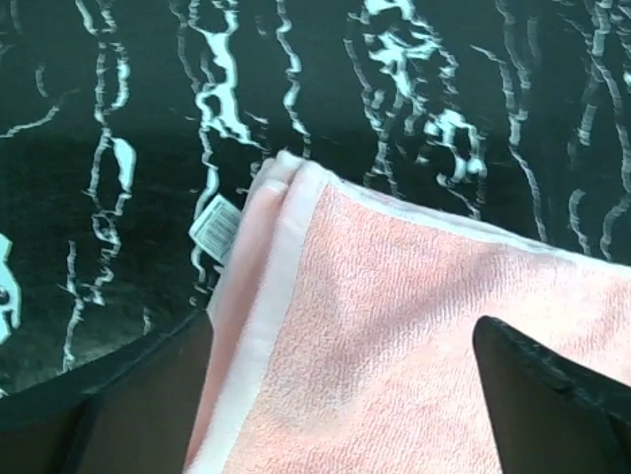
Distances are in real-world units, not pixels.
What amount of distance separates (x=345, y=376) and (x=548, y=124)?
203 mm

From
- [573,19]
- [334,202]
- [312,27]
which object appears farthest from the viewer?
[573,19]

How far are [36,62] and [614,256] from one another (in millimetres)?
344

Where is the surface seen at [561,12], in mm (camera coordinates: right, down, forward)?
(160, -145, 336)

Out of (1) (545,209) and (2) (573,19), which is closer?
(1) (545,209)

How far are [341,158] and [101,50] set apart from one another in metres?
0.136

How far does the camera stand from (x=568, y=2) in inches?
13.29

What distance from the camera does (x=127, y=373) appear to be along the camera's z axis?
0.099 m

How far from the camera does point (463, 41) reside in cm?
32.0

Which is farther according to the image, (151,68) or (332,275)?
(151,68)

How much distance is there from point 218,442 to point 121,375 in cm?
15.4

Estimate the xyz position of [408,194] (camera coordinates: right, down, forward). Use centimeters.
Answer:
(5.3, -2.4, 29.8)

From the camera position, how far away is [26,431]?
0.070 meters

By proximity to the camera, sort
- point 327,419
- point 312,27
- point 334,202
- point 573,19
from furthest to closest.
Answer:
point 573,19
point 312,27
point 334,202
point 327,419

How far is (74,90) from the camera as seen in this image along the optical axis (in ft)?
0.908

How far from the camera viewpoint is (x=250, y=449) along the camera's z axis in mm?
240

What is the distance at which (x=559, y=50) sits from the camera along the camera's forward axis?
331 mm

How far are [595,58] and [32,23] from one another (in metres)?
0.330

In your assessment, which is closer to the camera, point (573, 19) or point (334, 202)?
point (334, 202)

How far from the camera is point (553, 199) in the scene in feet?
1.030

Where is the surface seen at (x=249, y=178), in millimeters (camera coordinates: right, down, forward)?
(-35, -31, 285)

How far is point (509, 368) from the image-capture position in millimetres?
121

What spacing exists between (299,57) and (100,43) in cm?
10.4
